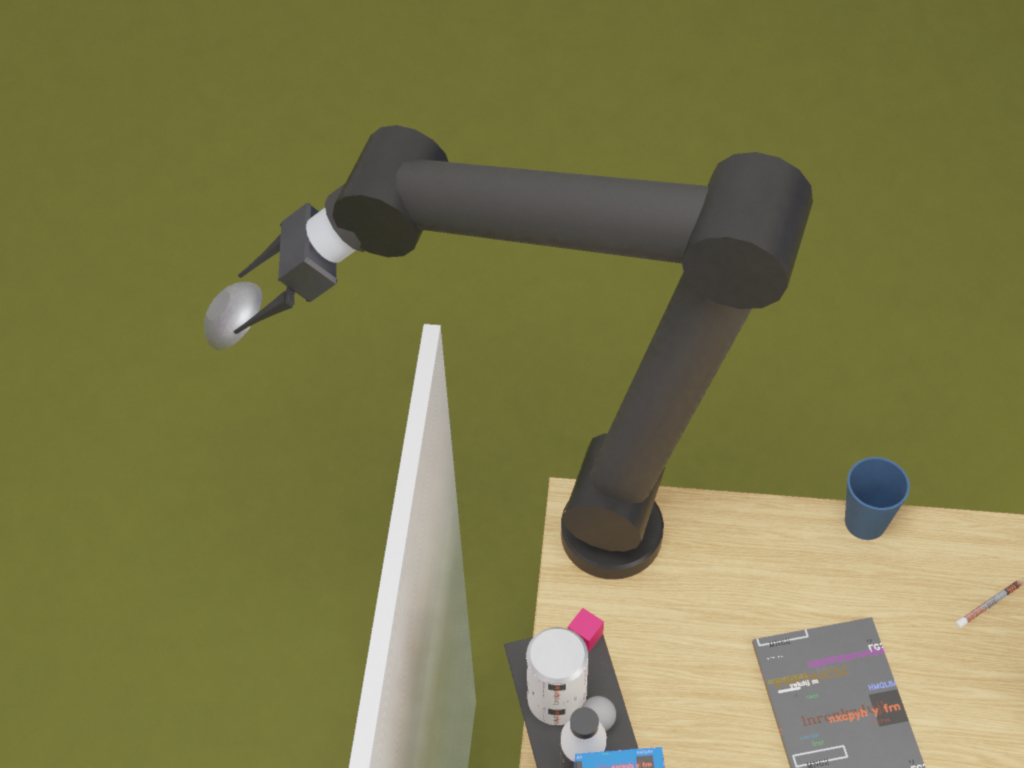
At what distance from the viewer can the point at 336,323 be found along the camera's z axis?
332.1cm

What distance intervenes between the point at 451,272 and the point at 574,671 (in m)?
1.82

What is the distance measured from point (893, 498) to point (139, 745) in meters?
1.46

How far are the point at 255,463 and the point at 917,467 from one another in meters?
1.31

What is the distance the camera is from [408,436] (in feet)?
5.94

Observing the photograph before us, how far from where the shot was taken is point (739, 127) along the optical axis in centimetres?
362.1

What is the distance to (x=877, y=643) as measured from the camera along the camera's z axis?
1981 mm

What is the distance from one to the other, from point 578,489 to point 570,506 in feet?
0.08

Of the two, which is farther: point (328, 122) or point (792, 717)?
point (328, 122)

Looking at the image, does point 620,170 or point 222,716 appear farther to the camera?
point 620,170

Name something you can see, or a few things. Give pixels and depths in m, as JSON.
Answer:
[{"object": "cup", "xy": [874, 491], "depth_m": 2.080}, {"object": "can", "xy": [556, 674], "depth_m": 1.671}]

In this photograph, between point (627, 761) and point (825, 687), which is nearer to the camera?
point (627, 761)

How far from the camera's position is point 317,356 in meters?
3.27

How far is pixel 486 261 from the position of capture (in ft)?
11.19

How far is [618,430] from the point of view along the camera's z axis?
6.021 feet

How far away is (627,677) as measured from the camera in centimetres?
197.3

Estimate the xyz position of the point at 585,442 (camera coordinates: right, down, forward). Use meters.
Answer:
(0.147, 0.117, 3.140)

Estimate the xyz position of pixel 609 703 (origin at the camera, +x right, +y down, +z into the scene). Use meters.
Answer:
(0.108, 0.355, 1.745)
